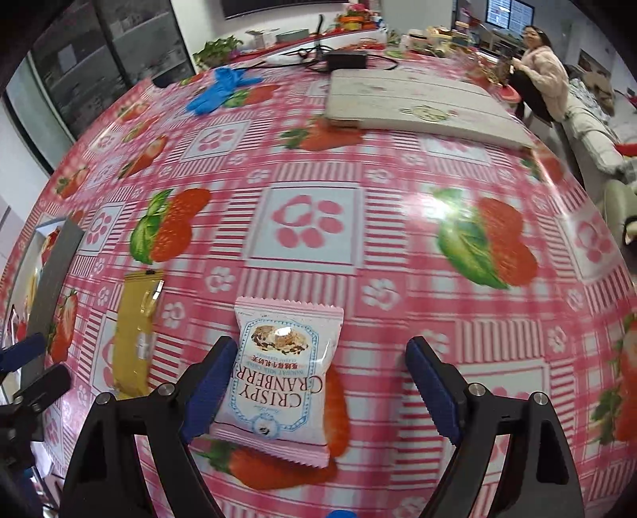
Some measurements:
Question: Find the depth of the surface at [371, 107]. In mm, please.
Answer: ~209 mm

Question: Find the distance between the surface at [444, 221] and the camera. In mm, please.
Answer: ~149 mm

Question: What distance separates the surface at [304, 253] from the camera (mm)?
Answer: ~148 mm

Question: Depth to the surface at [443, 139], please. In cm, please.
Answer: ~19.5 cm

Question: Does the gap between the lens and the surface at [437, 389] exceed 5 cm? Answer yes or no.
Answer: yes

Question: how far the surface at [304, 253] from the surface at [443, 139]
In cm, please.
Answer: ~18.2 cm

